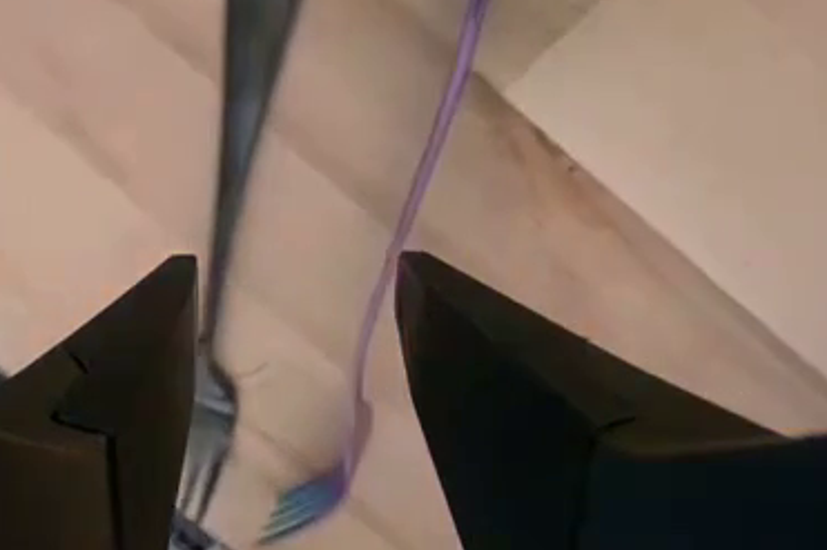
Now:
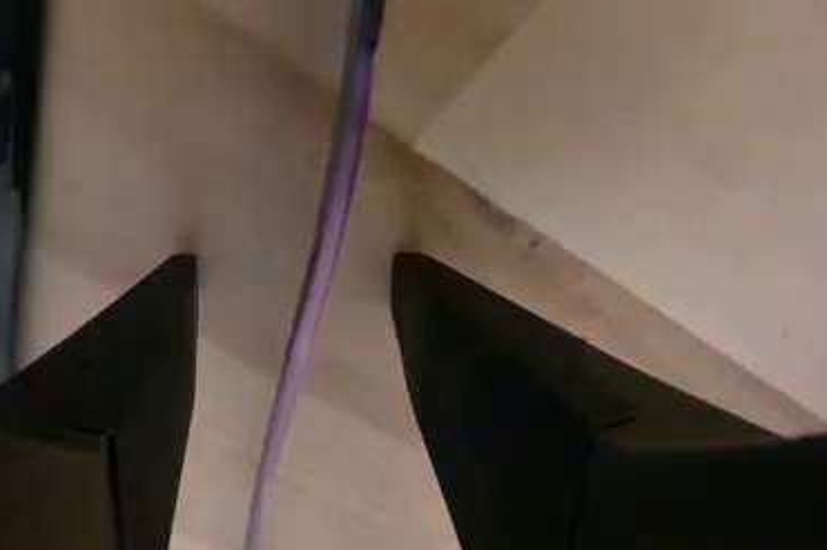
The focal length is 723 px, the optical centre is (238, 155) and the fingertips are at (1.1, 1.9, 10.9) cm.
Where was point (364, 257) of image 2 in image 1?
[461, 159]
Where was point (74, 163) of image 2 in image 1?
[300, 78]
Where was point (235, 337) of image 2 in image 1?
[369, 194]
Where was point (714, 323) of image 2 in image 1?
[710, 255]
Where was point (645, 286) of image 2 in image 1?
[644, 210]
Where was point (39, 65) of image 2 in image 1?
[291, 23]
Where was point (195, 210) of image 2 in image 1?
[363, 114]
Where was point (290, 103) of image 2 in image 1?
[429, 57]
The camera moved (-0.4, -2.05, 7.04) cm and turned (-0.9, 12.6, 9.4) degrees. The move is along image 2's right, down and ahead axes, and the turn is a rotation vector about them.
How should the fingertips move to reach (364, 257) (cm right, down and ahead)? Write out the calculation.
Match in image 1: (461, 159)
Lens distortion: small
Corrected for the turn = (461, 159) rotated by (0.9, -12.6, -9.4) degrees = (293, 125)
Disparity in y = 125 - 257 = -132 px
Pixels from centre = 125 - 155 = -30 px
Depth = (focal length * move down - pixels from centre * move ahead) / disparity = (723 * (-2.05) - (-30) * 7.04) / (-132) = (-1482.15 - (-211.2)) / (-132) = -1270.95 / (-132) = 9.6 cm
Right of the camera = (x - centre x) * depth / focal length = (364 - 238) * 9.6 / 723 = 1.7 cm
Down from the camera = (y - centre y) * depth / focal length = (257 - 155) * 9.6 / 723 = 1.4 cm
Offset = (right, down, depth) - fingertips = (1.7, 1.4, 9.6) - (1.1, 1.9, 10.9) = (0.6, -0.5, -1.3) cm
Between the fingers? yes
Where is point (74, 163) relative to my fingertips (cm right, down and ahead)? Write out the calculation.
Match in image 1: (300, 78)
Lens distortion: small
Corrected for the turn = (300, 78) rotated by (0.9, -12.6, -9.4) degrees = (126, 70)
Disparity in y = 70 - 163 = -93 px
Pixels from centre = 70 - 155 = -85 px
Depth = (focal length * move down - pixels from centre * move ahead) / disparity = (723 * (-2.05) - (-85) * 7.04) / (-93) = (-1482.15 - (-598.4)) / (-93) = -883.75 / (-93) = 9.5 cm
Right of the camera = (x - centre x) * depth / focal length = (74 - 238) * 9.5 / 723 = -2.2 cm
Down from the camera = (y - centre y) * depth / focal length = (163 - 155) * 9.5 / 723 = 0.1 cm
Offset = (right, down, depth) - fingertips = (-2.2, 0.1, 9.5) - (1.1, 1.9, 10.9) = (-3.3, -1.8, -1.4) cm
Between the fingers? no
